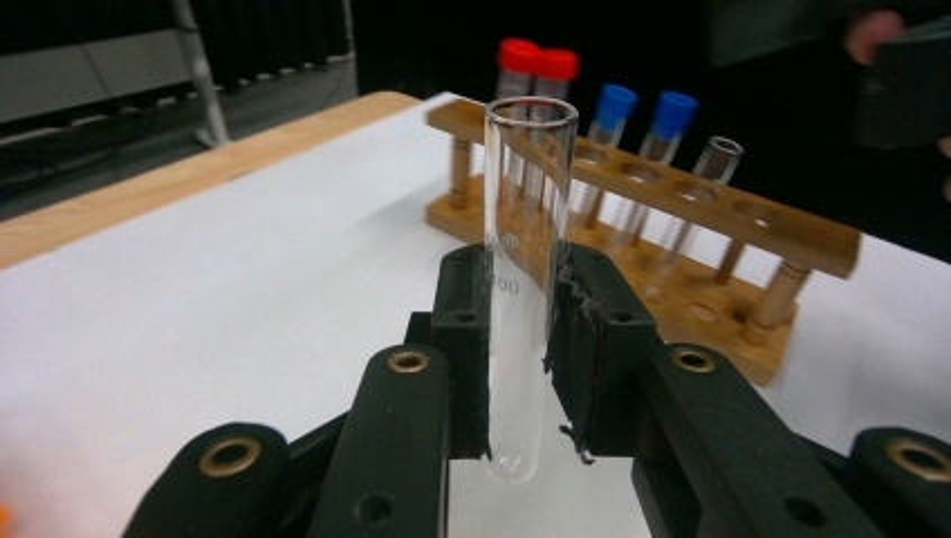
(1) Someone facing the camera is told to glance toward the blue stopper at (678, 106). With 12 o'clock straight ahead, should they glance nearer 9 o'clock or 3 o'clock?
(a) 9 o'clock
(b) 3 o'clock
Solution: (a) 9 o'clock
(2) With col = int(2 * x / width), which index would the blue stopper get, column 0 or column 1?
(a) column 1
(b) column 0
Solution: (a) column 1
